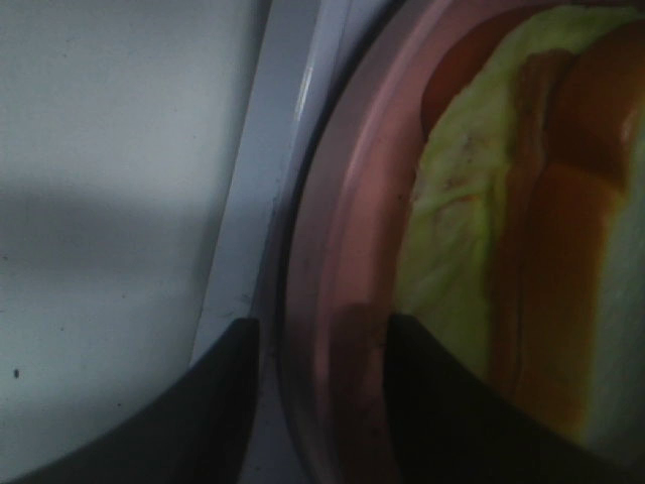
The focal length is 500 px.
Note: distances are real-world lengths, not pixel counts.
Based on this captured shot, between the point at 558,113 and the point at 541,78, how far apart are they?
1.1 centimetres

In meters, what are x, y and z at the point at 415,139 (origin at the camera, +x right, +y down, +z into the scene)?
(0.025, -0.022, 0.135)

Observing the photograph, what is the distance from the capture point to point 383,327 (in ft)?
0.441

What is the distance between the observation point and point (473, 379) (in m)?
0.088

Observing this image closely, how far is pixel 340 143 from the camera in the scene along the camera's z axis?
0.348 ft

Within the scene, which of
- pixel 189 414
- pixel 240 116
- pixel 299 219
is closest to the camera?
pixel 189 414

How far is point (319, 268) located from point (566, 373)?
80 mm

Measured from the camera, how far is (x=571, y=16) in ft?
0.456

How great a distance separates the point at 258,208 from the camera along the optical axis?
13.6cm

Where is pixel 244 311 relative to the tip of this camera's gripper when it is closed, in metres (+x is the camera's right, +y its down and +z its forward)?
(-0.021, -0.007, 0.015)

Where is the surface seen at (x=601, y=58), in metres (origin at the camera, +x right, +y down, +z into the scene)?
(0.070, -0.041, 0.128)

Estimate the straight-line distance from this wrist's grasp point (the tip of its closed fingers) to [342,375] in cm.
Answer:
0.9

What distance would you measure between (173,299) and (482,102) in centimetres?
11.6

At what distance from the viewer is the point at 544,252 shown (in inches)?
5.12

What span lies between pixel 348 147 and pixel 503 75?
5.7 cm

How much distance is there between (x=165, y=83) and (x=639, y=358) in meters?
0.162

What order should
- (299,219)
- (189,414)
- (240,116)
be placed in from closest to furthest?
1. (189,414)
2. (299,219)
3. (240,116)

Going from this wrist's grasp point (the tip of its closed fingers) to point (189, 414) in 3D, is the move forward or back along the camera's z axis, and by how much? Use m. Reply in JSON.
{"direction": "back", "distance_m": 0.044}

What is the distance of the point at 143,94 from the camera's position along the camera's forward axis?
0.154 m

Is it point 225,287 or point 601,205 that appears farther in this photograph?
point 225,287

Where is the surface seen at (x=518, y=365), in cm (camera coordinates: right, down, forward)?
(5.6, 4.1, 14.4)

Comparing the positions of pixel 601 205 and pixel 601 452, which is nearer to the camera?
pixel 601 205

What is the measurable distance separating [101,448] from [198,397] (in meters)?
0.017

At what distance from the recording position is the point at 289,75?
0.132 m

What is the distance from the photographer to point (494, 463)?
63mm

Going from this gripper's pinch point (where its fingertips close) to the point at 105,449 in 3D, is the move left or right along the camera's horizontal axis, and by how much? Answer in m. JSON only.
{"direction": "left", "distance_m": 0.029}
